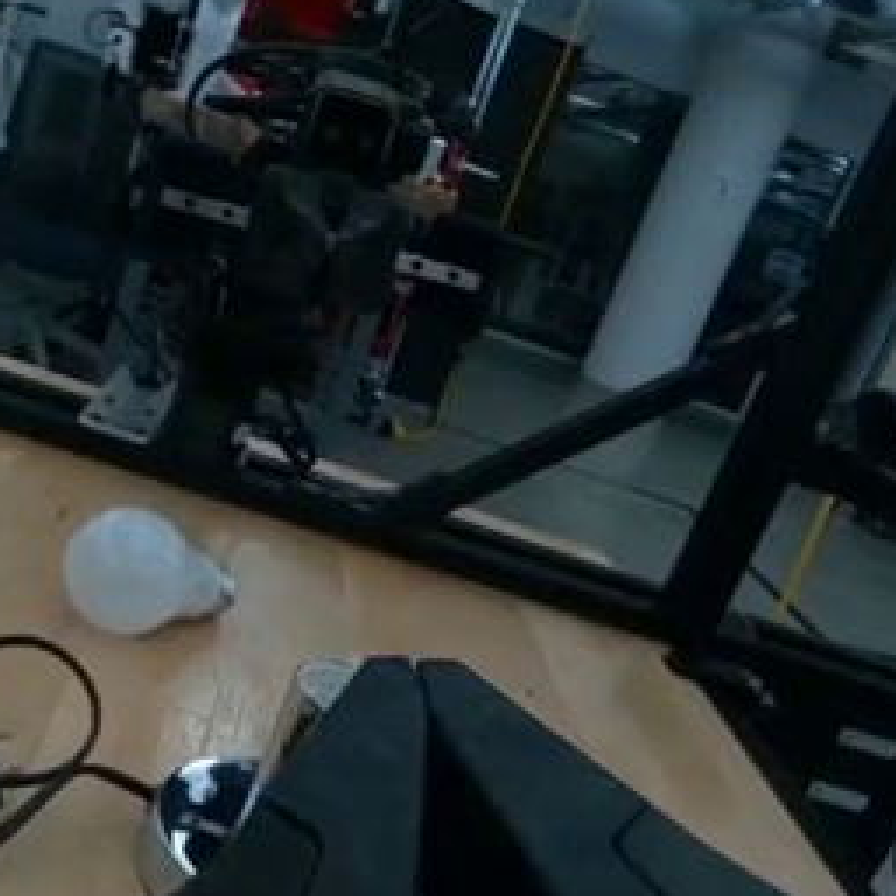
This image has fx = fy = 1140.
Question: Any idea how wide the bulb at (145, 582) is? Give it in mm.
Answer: Probably around 63 mm.

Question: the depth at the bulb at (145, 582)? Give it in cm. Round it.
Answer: Looks like 53 cm.

